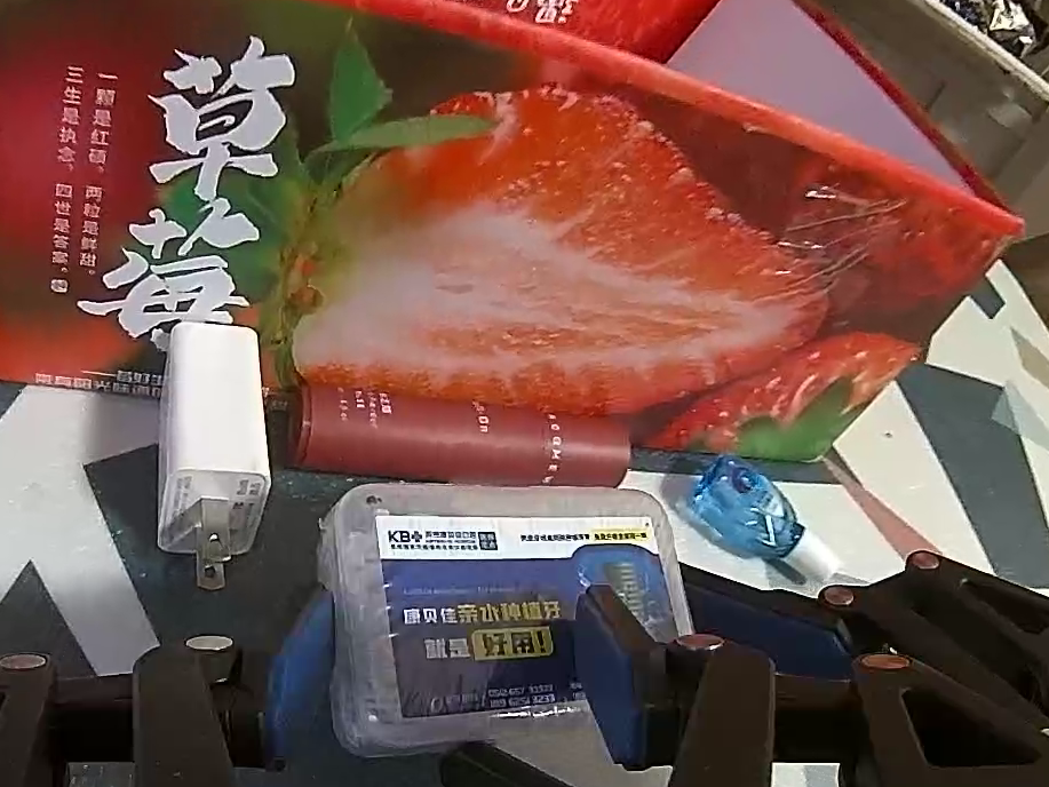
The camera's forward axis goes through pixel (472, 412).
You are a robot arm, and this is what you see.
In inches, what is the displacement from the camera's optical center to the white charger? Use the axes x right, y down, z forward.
[-2.1, 0.3, 7.4]

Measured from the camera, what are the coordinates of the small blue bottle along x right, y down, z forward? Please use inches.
[3.7, 1.3, 10.5]

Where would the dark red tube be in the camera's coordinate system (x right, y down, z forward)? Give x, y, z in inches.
[0.1, 0.4, 9.1]

